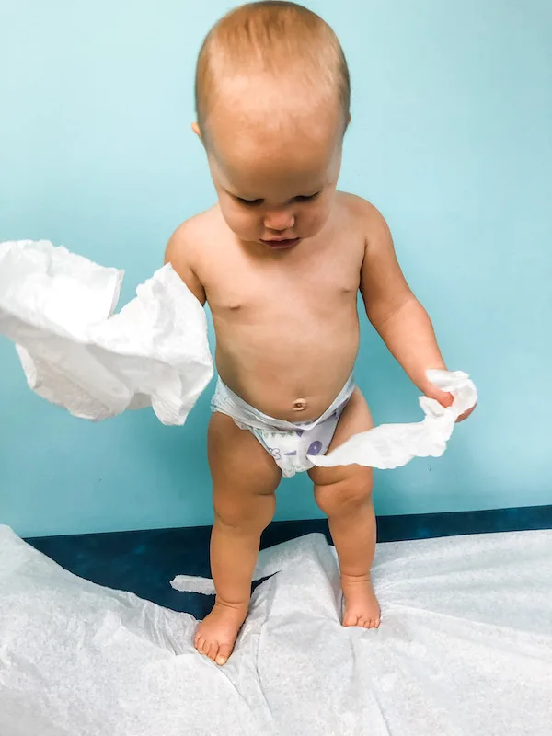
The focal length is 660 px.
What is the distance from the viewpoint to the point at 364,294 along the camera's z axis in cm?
73

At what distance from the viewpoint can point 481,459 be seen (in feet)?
3.41

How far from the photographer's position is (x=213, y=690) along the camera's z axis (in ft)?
2.40

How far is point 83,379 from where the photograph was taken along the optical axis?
592 millimetres

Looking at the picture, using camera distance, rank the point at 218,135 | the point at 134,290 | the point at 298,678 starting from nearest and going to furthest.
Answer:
the point at 218,135
the point at 298,678
the point at 134,290

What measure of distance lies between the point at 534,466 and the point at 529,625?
32 centimetres

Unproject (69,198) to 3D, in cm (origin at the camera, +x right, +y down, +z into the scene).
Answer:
(-27, -22, 84)

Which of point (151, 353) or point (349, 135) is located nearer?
point (151, 353)

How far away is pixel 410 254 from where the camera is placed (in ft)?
2.98

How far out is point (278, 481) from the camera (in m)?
0.78

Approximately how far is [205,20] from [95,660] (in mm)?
766

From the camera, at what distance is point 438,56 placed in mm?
833

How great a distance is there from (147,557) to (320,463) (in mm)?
442

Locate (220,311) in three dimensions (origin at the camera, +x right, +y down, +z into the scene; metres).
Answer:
(-0.06, -0.06, 0.68)

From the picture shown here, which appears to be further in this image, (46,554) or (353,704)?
(46,554)

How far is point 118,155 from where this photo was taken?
83 cm

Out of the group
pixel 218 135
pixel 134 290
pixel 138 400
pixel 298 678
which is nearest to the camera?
pixel 218 135

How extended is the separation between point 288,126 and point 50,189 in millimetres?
459

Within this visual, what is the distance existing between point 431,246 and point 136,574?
2.05 feet

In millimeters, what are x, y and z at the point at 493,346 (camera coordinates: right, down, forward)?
(324, -32, 975)

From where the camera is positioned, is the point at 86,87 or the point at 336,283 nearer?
the point at 336,283

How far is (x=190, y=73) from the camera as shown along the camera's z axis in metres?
0.81

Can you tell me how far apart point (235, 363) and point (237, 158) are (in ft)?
0.80
